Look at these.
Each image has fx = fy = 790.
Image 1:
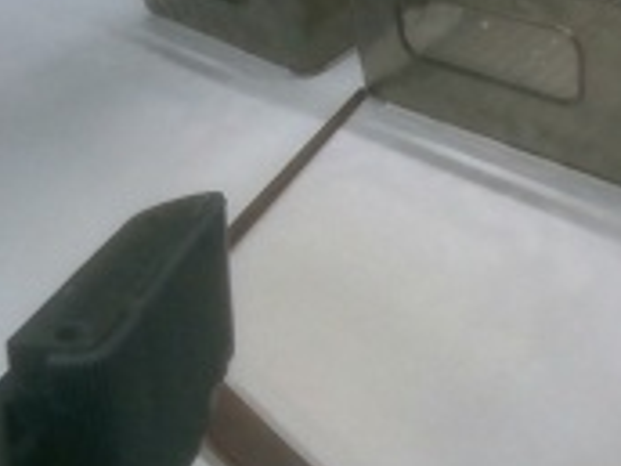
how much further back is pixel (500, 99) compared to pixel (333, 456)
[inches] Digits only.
2.9
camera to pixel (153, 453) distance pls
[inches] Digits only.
3.0
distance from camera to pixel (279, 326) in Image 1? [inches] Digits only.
10.6
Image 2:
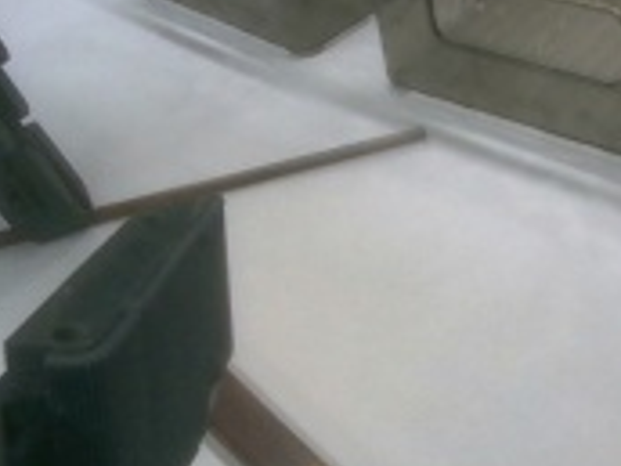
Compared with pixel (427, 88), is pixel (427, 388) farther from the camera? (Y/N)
N
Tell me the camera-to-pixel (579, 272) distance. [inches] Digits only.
9.8
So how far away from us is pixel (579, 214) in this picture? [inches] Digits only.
10.5
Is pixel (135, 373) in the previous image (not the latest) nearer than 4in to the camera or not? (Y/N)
Y
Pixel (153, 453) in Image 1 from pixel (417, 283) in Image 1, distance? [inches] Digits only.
7.9
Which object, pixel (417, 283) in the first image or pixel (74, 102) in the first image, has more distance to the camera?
pixel (74, 102) in the first image
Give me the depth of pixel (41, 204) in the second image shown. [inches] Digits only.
12.1
